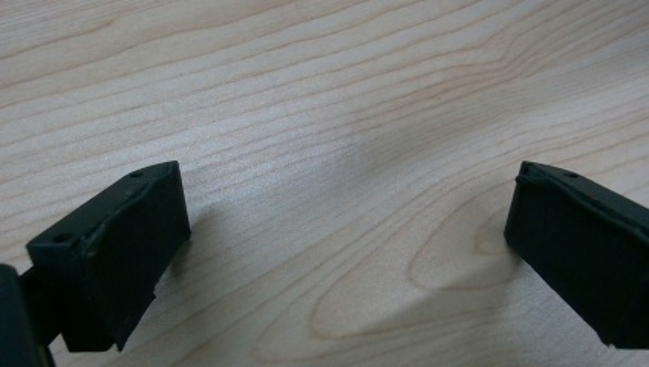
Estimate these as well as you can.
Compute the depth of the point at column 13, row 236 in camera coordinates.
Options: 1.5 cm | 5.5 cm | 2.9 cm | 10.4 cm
10.4 cm
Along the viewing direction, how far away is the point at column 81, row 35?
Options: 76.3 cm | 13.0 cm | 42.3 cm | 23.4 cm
13.0 cm
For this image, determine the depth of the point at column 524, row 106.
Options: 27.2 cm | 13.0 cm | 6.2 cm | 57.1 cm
13.0 cm
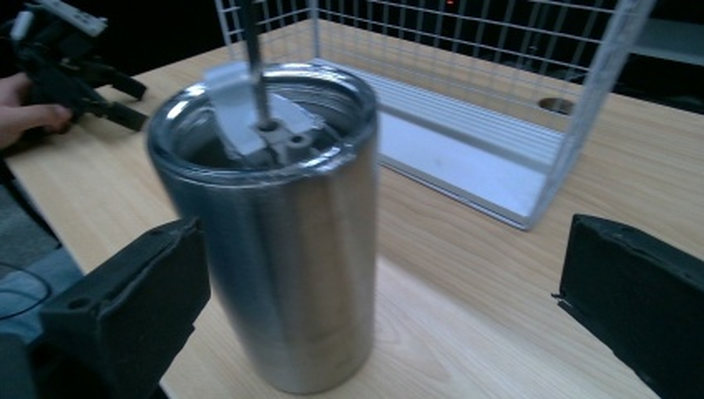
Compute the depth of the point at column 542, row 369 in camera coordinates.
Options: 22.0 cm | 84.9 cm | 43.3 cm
22.0 cm
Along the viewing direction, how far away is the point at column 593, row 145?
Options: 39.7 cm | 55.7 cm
39.7 cm
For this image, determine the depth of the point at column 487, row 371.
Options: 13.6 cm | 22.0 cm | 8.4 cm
22.0 cm
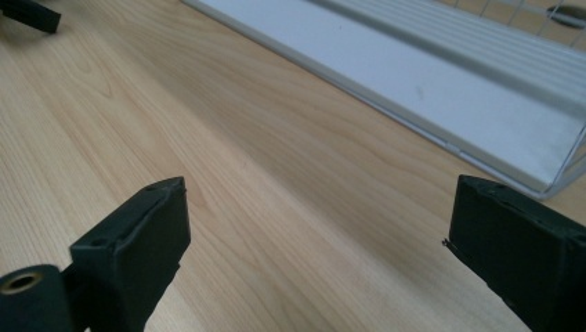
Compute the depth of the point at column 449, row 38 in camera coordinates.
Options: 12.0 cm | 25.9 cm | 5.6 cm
25.9 cm
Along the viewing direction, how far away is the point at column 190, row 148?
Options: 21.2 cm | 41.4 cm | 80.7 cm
21.2 cm
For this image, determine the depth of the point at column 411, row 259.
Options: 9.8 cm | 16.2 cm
16.2 cm
